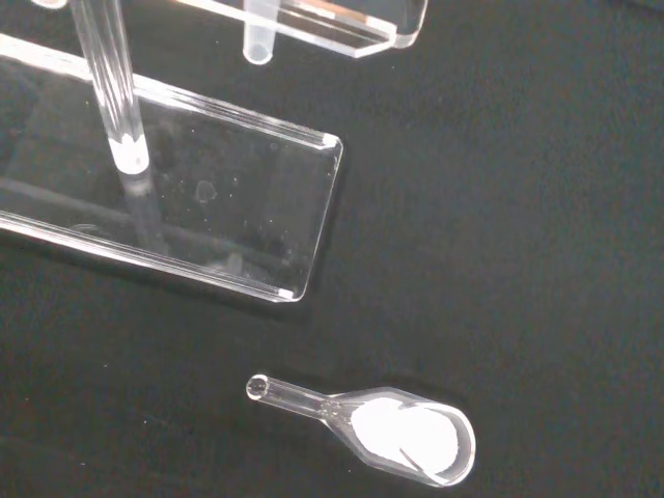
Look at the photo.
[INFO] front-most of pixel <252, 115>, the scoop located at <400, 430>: the scoop located at <400, 430>
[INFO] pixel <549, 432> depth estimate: 0.31 metres
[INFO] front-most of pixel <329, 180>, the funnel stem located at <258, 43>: the funnel stem located at <258, 43>
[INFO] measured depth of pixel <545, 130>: 0.38 metres
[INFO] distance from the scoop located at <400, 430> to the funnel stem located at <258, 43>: 0.18 metres
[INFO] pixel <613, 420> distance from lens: 0.32 metres
